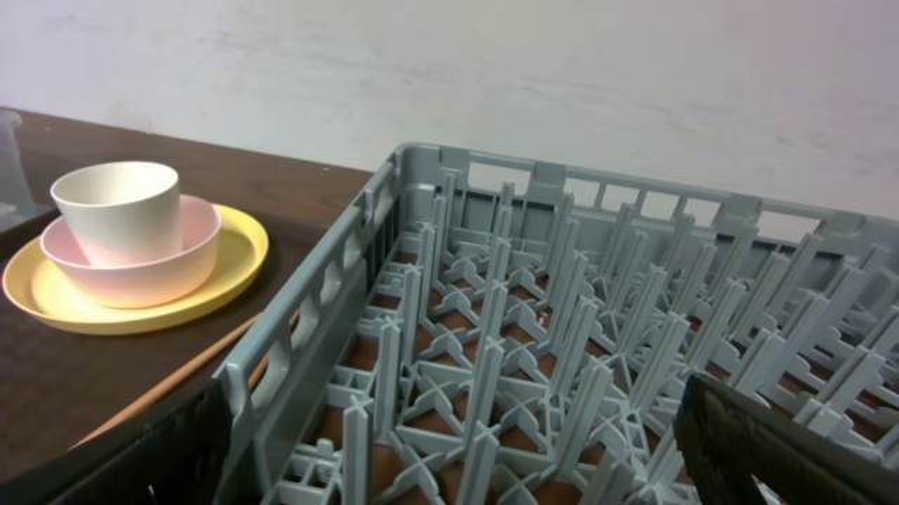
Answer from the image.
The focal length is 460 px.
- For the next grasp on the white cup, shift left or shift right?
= left
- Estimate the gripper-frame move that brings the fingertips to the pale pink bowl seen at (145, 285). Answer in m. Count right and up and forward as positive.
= (-0.216, -0.086, 0.211)
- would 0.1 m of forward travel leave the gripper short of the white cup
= yes
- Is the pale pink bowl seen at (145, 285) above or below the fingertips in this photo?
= above
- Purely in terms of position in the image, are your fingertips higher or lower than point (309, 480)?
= higher
